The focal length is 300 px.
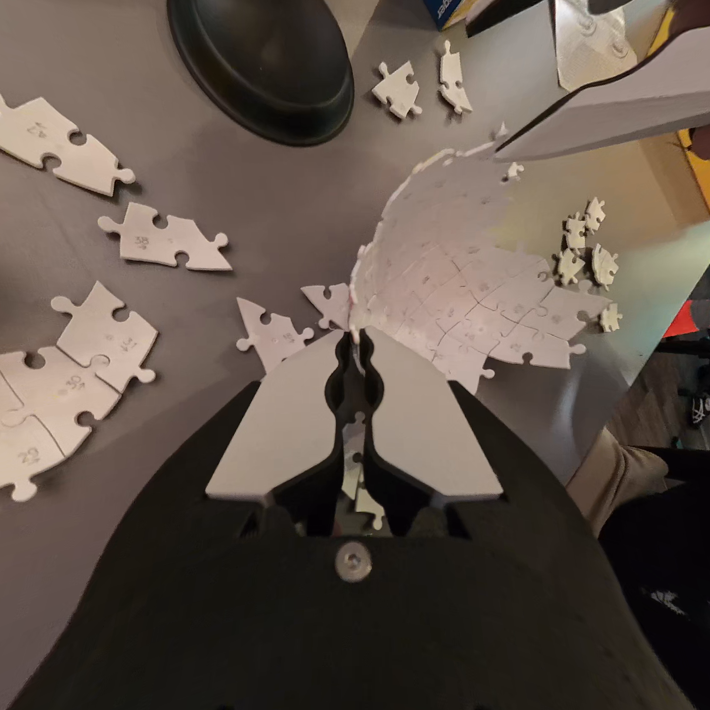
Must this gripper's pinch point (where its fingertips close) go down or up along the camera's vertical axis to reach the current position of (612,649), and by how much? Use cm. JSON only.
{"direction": "down", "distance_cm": 5.2}

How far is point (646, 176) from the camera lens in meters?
0.351

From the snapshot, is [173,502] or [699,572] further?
[699,572]

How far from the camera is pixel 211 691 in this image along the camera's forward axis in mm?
37

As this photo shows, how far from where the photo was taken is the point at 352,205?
0.560 feet

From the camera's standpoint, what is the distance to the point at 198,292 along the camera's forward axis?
0.133m

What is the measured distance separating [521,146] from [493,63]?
0.204 m

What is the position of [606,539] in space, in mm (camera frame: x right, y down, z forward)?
(255, 187, 301)

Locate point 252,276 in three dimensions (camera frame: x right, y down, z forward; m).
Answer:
(-0.049, -0.038, 0.144)

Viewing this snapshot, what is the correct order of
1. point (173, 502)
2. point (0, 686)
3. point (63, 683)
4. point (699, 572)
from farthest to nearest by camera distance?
point (699, 572) → point (0, 686) → point (173, 502) → point (63, 683)

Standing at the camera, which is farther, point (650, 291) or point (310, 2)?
point (650, 291)

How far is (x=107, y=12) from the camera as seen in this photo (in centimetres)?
12.2

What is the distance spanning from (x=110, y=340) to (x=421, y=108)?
226 mm

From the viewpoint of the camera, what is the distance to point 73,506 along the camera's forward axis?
11.0cm

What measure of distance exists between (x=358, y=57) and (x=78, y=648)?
259 mm

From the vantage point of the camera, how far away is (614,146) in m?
0.318

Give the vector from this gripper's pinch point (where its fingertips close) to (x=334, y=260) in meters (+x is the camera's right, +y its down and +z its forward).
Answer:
(-0.012, -0.042, 0.021)

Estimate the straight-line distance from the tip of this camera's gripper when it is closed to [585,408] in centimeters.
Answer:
25.2

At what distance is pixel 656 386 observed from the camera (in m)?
1.885

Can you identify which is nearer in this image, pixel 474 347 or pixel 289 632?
pixel 289 632

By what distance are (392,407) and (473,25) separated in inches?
5.50

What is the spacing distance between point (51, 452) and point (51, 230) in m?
0.081

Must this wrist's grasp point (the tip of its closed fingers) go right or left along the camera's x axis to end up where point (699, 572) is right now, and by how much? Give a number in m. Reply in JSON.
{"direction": "right", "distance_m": 0.282}

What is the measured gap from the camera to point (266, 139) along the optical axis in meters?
0.149

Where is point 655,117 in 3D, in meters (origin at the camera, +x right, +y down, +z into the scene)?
(0.092, -0.073, 0.091)

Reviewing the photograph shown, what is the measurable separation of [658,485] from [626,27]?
0.542 m

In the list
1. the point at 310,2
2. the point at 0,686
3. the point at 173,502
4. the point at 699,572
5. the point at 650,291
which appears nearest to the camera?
the point at 173,502
